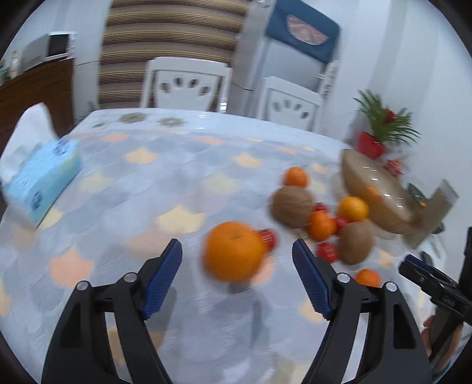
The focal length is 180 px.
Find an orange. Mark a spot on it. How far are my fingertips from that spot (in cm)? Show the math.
Where the fingertips would meet: at (235, 242), depth ≈ 13.1 cm
Orange: at (234, 250), depth ≈ 13.8 cm
Forward = object depth - fingertip depth = 13.8 - 13.1 = 0.7 cm
Right of the fingertips ≈ -0.1 cm
Down from the fingertips ≈ 0.9 cm
Straight-line distance = sqrt(forward^2 + right^2 + down^2) = sqrt(0.7^2 + (-0.1)^2 + 0.9^2) = 1.1 cm
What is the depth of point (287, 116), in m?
0.820
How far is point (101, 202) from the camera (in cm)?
18.3
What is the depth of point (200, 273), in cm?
16.2
